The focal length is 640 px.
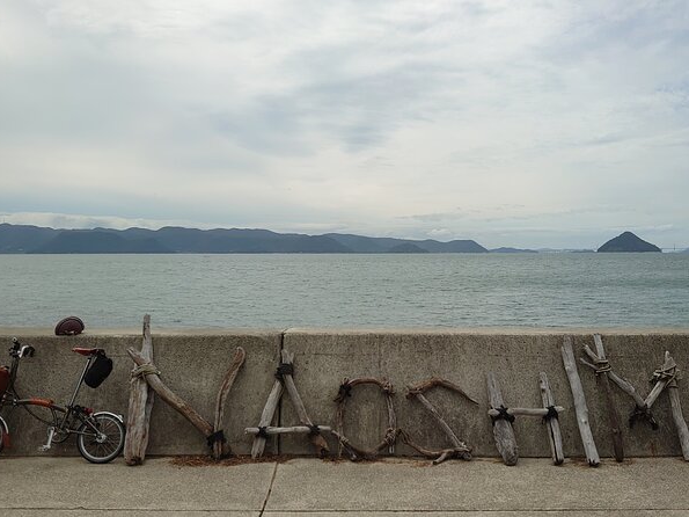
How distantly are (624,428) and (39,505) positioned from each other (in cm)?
551

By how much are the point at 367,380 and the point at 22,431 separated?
3.60 meters

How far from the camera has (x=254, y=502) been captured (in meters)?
5.25

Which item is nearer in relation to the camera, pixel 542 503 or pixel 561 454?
pixel 542 503

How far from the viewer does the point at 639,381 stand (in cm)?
678

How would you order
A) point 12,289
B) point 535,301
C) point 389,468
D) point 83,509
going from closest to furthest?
point 83,509
point 389,468
point 535,301
point 12,289

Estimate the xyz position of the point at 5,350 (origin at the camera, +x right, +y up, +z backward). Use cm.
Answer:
(-363, -98, -683)

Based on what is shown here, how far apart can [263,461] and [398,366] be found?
5.57ft

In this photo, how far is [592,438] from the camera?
6.35 meters

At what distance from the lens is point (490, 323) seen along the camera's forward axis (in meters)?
42.7

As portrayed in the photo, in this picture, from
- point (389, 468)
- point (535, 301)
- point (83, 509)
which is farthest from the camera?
point (535, 301)

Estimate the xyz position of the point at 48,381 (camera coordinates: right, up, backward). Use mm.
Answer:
(-3148, -1311, -6794)

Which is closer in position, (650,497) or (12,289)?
(650,497)

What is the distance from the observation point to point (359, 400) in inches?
265

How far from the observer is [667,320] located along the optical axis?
44.9 metres

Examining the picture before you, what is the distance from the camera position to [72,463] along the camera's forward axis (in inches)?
248

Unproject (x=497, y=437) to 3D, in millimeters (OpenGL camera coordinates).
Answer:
(1524, -1786, -6431)

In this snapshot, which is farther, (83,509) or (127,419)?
(127,419)

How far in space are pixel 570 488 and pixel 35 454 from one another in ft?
17.0

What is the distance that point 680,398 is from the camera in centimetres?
670

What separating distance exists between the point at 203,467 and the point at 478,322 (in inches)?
1491

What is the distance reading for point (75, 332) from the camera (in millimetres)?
6887

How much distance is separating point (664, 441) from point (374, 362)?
303 cm
